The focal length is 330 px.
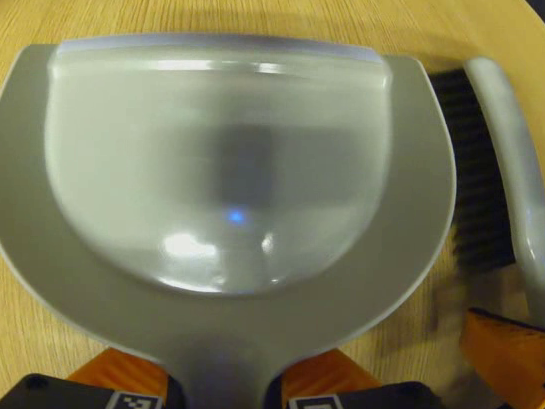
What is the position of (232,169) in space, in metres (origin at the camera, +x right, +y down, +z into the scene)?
(-0.018, -0.018, 0.147)

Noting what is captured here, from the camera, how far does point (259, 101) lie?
15.0cm

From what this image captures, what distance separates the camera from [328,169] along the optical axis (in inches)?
6.07

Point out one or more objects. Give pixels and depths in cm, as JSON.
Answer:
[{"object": "dustpan", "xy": [222, 170], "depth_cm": 14.6}]

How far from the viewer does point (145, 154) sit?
5.49 inches

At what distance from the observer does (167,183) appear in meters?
0.141

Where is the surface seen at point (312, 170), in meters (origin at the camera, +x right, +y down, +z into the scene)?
(0.020, -0.018, 0.153)

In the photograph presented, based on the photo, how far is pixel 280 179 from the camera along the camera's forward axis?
0.151 m

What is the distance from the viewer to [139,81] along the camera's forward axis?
0.138 metres

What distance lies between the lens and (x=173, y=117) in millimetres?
142

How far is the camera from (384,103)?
16.1cm
